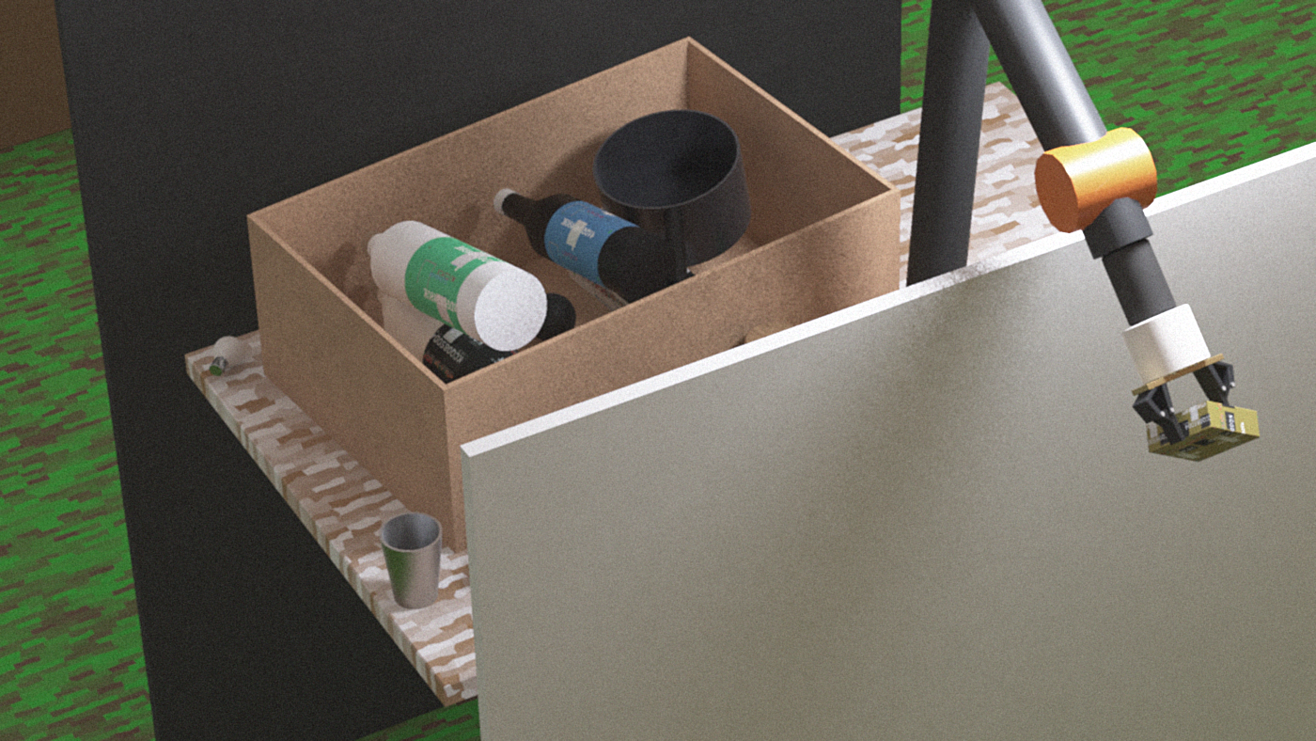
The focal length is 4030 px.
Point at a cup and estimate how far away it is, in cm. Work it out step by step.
Location: (413, 558)
Opposite edges: (410, 512), (410, 608)
Apparent size = 608 - 512 = 96 px
Physical size ~ 10.1 cm
Distance = focal length * physical size / apparent size = 4030 * 10.1 / 96 = 424.0 cm
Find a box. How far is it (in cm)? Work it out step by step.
Location: (1206, 432)
Opposite edges: (1151, 452), (1253, 411)
Apparent size = sqrt((1253 - 1151)**2 + (452 - 411)**2) = 110 px
Physical size ~ 10.6 cm
Distance = focal length * physical size / apparent size = 4030 * 10.6 / 110 = 388.3 cm
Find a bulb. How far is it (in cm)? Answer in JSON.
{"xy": [226, 354], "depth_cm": 455.6}
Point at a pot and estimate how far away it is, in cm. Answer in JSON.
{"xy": [677, 182], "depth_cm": 467.3}
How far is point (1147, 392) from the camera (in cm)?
386.4
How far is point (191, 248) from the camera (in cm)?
484.7
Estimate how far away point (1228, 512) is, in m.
4.406
